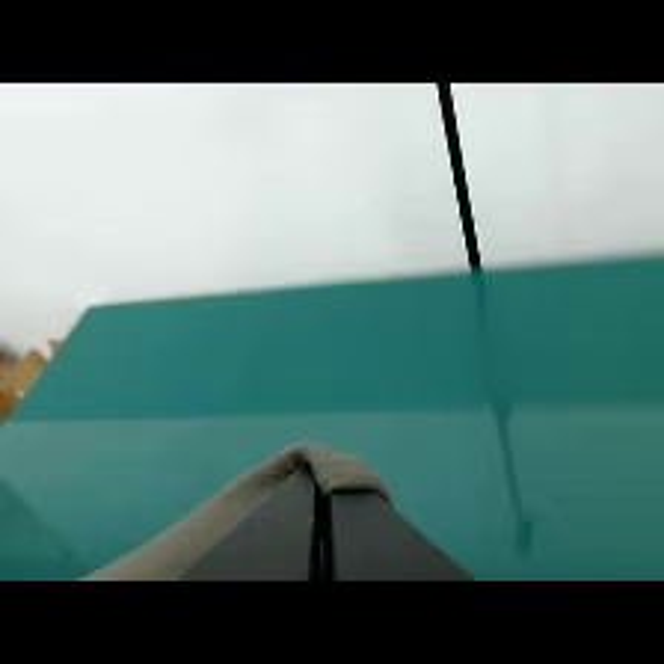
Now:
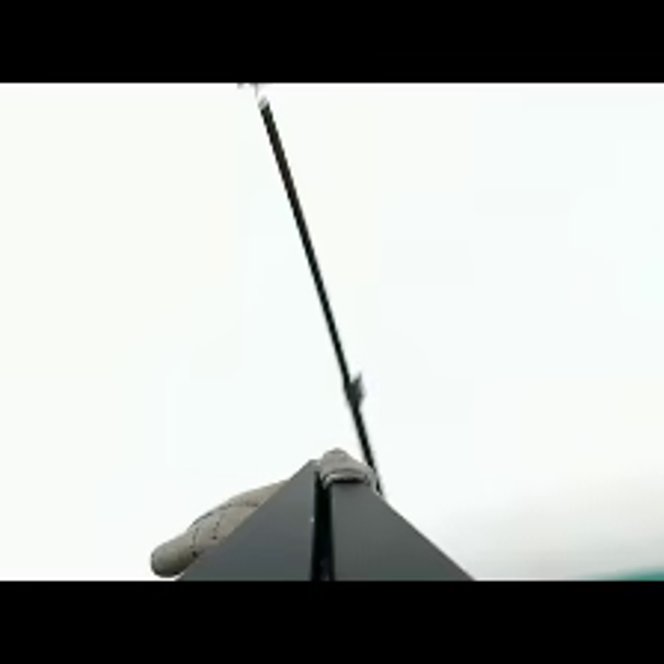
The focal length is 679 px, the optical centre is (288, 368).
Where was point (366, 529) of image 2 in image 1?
on the gripper
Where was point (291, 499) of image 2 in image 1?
on the gripper
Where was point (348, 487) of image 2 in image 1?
on the gripper
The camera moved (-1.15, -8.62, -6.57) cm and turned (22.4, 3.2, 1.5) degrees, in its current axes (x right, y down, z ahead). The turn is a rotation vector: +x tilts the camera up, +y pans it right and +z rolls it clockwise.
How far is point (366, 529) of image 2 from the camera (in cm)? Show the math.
Same point in image 1: it moves with the camera, so can't triangulate
Depth: about 15.1 cm
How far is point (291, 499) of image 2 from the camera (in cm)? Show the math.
Same point in image 1: it moves with the camera, so can't triangulate
Depth: about 17.0 cm
